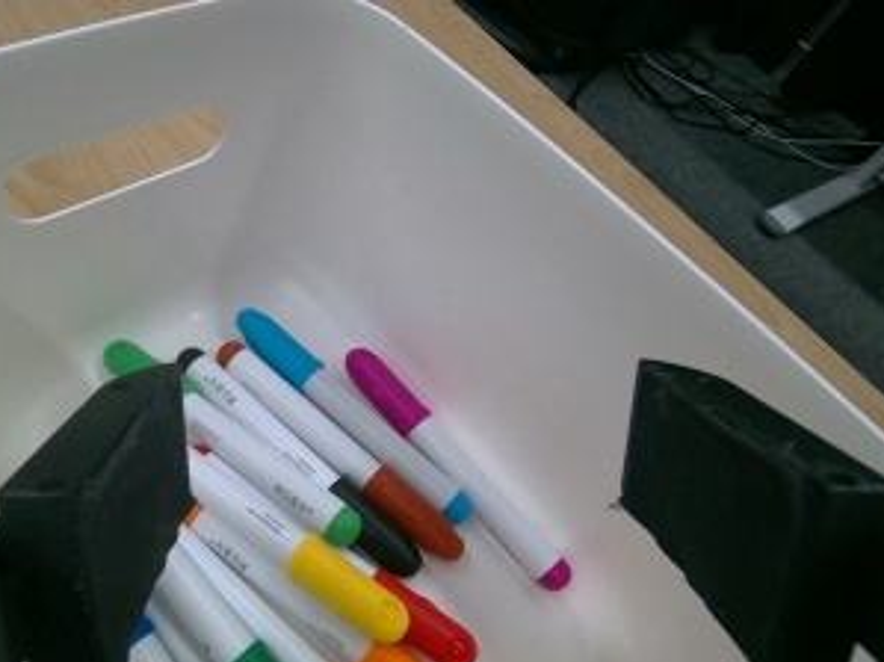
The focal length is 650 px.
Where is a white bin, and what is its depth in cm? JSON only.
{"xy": [385, 214], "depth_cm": 26.5}
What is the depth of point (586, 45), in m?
1.58
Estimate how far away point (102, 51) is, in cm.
18.6
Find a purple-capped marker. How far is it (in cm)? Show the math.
Pixel: (376, 379)
Edge pixels: (350, 353), (563, 586)
Apparent span = sqrt((563 - 350)^2 + (586 - 353)^2) = 316 px
Actual span: about 13.6 cm
Distance from the camera = focal length * actual span / apparent span = 650 * 13.6 / 316 = 28.0 cm
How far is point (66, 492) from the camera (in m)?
0.06
